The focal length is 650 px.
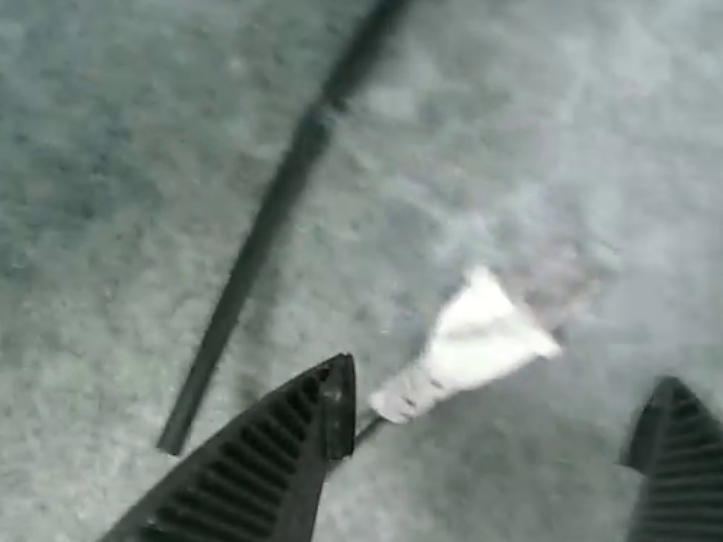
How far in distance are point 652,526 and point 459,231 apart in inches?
2.67

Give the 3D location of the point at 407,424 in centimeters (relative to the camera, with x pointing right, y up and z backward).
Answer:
(1.0, -3.3, -14.2)

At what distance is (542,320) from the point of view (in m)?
0.14

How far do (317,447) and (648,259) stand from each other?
3.08 inches

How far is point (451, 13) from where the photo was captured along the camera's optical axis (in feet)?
0.43

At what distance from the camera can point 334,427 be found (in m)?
0.12

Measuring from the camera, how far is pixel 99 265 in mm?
142

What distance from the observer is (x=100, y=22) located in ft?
0.44

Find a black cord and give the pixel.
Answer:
[297, 174]

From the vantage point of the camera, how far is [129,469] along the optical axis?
0.484 feet

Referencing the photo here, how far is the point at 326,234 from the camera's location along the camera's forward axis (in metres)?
0.14

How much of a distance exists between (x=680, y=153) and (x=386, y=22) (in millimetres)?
66

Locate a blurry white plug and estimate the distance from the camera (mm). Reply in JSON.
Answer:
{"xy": [479, 334], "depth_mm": 138}

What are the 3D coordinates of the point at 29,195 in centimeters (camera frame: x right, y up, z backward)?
(-6.8, 1.5, -14.1)

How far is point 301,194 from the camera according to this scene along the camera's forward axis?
137 millimetres

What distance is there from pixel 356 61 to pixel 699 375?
0.10m
